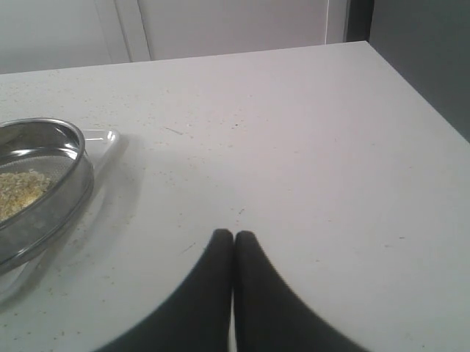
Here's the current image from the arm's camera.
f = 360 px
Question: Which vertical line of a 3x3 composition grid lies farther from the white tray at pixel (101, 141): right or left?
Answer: right

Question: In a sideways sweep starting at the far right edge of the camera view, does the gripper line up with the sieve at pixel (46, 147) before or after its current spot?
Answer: after

